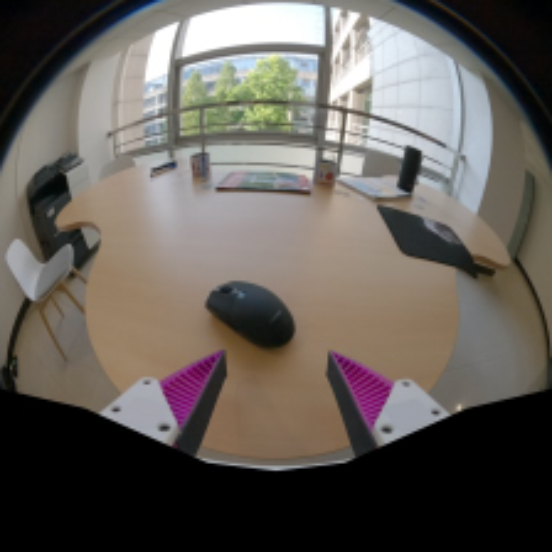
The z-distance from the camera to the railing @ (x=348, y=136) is 158 centimetres.
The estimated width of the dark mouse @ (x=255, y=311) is 6 centimetres.
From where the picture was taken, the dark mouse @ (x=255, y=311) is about 22 centimetres away.
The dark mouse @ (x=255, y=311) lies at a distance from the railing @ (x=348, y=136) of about 200 centimetres.
